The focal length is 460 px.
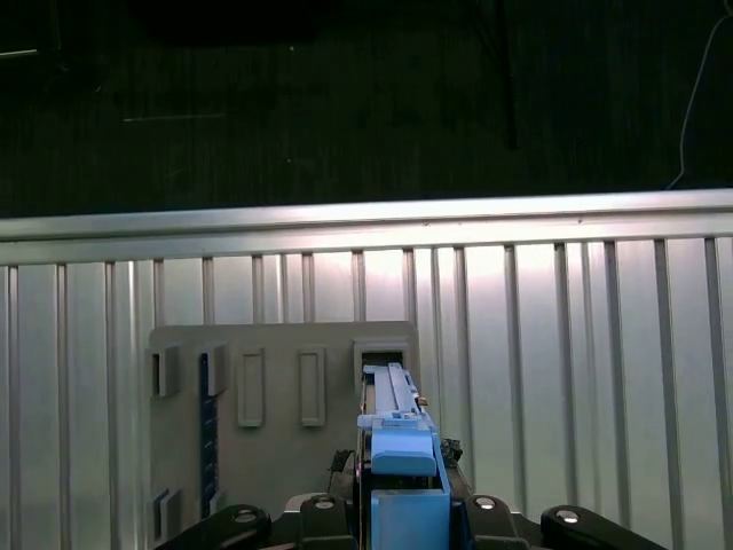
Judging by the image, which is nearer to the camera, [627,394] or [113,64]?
[627,394]

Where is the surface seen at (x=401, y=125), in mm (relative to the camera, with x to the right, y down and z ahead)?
(93, -398, 1160)

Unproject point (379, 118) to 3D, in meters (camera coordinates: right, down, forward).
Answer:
(0.037, -0.416, 1.161)

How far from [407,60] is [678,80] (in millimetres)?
712

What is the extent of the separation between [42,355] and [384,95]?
3.334 ft

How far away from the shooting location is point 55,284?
1.171ft

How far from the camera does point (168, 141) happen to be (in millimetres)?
1164

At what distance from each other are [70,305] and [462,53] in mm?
1124

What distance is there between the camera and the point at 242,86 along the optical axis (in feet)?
3.828

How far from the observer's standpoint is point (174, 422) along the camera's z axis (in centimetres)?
34.6

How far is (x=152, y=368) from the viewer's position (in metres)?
0.326

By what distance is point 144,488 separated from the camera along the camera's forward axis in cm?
35.1

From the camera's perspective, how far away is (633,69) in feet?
3.846

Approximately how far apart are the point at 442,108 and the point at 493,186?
23.8 cm

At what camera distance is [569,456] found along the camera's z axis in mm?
350

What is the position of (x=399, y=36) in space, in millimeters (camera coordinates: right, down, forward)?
(88, -637, 1172)

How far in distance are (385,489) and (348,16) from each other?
1289 mm

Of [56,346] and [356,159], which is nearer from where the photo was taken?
[56,346]

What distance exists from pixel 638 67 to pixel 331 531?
1432 mm

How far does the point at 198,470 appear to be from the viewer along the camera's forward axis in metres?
0.344

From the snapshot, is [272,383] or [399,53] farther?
[399,53]
